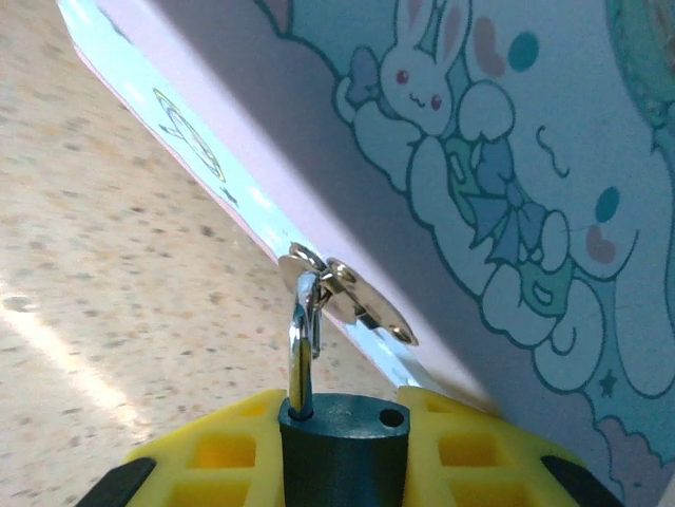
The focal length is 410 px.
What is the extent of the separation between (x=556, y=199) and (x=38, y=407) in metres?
0.166

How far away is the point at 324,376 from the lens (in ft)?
0.552

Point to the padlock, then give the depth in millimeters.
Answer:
(338,459), 62 millimeters

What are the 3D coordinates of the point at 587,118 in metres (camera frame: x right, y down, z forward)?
(0.046, -0.026, 0.076)

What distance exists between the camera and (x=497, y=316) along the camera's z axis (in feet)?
0.230

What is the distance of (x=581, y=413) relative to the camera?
8.1 centimetres

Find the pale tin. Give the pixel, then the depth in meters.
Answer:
(506,158), 0.069 meters

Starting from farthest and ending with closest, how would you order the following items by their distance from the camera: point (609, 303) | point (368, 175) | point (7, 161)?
point (7, 161), point (609, 303), point (368, 175)

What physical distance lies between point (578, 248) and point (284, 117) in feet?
0.193

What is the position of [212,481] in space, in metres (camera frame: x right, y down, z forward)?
(-0.017, 0.031, 0.056)

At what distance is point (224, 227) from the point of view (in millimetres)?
145

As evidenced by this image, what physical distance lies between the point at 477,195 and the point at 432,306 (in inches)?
0.76

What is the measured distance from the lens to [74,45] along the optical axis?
0.395 feet

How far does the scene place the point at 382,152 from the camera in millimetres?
61

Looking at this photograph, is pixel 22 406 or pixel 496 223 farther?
pixel 22 406

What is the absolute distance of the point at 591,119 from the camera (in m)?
0.076

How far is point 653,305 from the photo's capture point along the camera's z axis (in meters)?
0.087

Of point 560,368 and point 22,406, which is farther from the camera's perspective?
point 22,406

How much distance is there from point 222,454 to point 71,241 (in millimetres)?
102
